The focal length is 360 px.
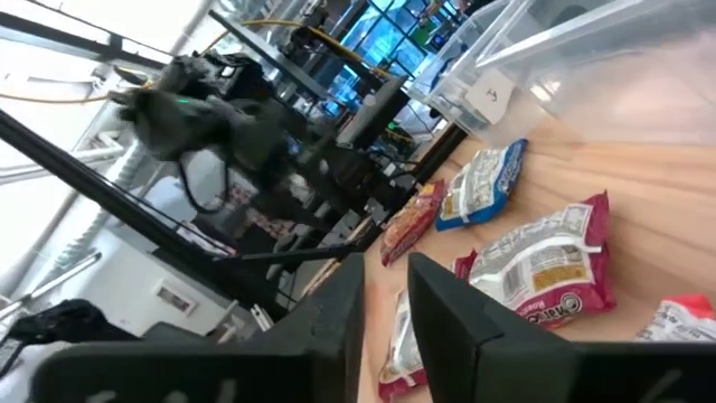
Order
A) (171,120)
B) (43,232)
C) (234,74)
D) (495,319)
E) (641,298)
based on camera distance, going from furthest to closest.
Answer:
(43,232) → (234,74) → (171,120) → (641,298) → (495,319)

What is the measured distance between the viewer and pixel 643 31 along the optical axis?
0.222m

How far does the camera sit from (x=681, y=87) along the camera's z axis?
0.247 m

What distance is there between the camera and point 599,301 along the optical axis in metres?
0.250

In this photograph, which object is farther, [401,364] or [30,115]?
[30,115]

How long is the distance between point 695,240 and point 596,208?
0.239 feet

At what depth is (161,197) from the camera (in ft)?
15.151

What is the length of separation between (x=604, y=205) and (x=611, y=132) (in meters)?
0.104

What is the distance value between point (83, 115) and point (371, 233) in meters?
4.077

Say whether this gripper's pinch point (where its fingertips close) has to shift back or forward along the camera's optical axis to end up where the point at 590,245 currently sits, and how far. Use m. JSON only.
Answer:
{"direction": "forward", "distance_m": 0.169}

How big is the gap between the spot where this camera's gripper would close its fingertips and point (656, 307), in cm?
22.8

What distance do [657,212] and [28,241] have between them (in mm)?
5185

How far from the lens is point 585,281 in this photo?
26.0 cm

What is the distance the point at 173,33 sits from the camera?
11.995ft

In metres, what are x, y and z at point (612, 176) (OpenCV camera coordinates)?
(0.243, -0.027, 0.340)

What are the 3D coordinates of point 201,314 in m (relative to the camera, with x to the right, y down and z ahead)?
(-1.902, 1.350, 4.459)

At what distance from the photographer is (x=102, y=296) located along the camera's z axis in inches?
165.43

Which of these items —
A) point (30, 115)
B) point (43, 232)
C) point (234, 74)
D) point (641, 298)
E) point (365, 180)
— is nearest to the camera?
point (641, 298)

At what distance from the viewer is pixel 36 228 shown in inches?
151.75

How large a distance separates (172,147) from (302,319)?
1.093 ft

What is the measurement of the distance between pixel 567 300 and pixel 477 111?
0.313 metres

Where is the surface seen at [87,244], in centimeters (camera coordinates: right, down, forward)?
(-314.6, 46.8, 421.2)

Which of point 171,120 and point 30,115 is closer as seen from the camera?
point 171,120

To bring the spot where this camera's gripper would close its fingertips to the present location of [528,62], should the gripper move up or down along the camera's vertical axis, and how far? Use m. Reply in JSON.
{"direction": "up", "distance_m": 0.149}

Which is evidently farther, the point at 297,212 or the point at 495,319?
the point at 297,212

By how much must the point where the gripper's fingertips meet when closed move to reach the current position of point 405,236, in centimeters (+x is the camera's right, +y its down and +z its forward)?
(7.1, 3.4, 49.1)

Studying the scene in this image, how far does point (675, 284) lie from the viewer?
0.233 metres
